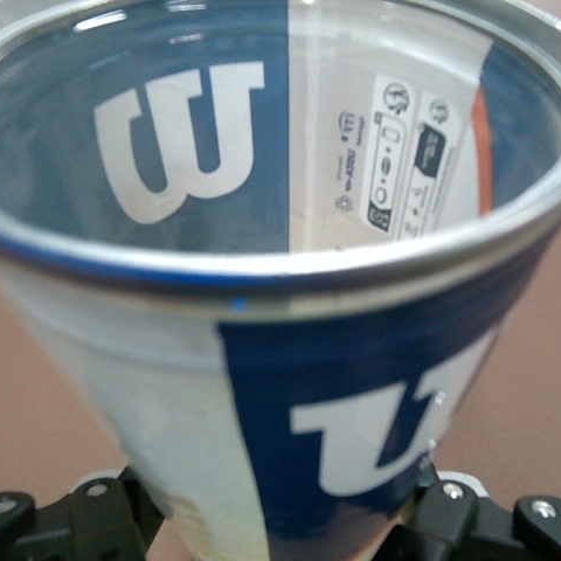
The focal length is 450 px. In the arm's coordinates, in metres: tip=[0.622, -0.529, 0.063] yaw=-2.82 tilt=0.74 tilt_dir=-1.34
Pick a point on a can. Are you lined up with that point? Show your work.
Can: pixel (269, 219)
Where the gripper would land if lowered straight down: (287, 456)
Error right in the picture: about -0.009 m
Error up in the picture: about 0.074 m
Picture right, in the arm's axes = (cos(yaw), sin(yaw)) = (cos(-2.82), sin(-2.82)) = (-0.949, -0.316)
Picture up, in the arm's axes = (-sin(yaw), cos(yaw)) = (0.316, -0.949)
Move = error right * picture right + error up * picture up = -0.009 * (-0.949, -0.316) + 0.074 * (0.316, -0.949) = (0.032, -0.067) m
New position = tip + move = (0.622, -0.529) + (0.032, -0.067) = (0.654, -0.596) m
Distance to move = sqrt(0.032^2 + (-0.067)^2) = 0.074 m
Lined up (within 0.02 m)? 0.074 >= 0.02, so no
